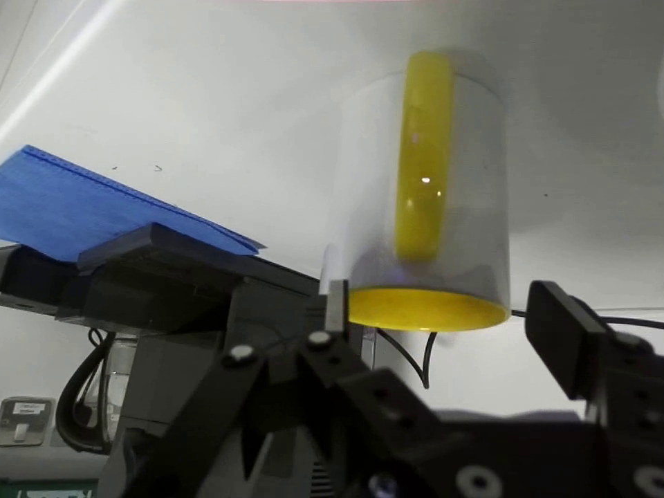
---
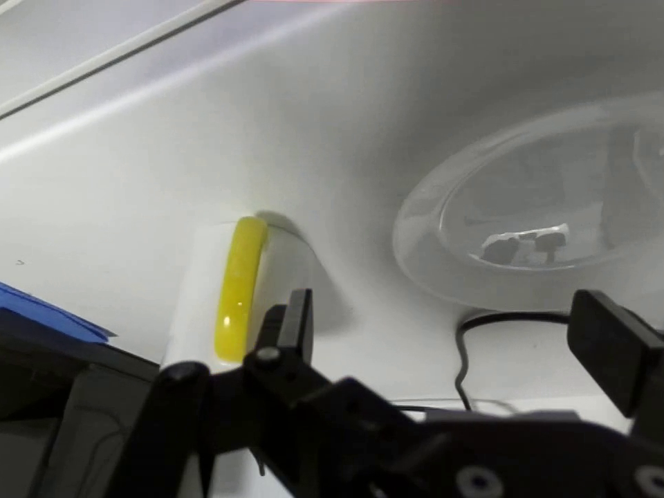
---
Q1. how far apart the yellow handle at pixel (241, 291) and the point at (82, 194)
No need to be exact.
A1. approx. 12 centimetres

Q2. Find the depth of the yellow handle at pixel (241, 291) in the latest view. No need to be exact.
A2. approx. 22 centimetres

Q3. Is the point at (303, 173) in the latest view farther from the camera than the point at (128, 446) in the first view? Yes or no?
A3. no

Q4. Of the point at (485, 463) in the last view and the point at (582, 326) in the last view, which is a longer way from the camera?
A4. the point at (582, 326) in the last view

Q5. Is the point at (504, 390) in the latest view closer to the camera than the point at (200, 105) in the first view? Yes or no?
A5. no

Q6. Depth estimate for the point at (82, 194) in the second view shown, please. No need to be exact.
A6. approx. 27 centimetres

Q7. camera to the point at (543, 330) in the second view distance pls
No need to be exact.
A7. approx. 40 centimetres

